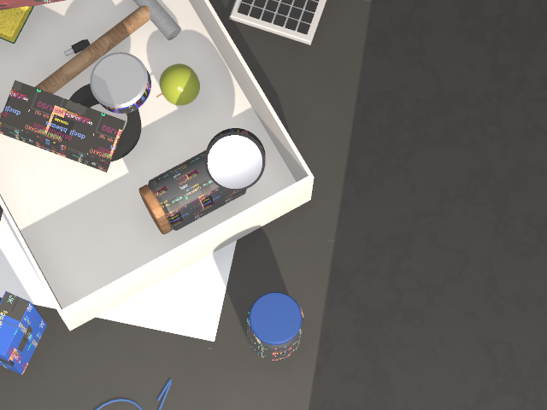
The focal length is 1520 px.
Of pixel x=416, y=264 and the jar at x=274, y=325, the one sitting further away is pixel x=416, y=264.
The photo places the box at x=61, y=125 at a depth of 2.11 meters.
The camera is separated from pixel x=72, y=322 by 2.15 meters.
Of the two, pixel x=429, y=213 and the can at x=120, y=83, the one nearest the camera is the can at x=120, y=83.
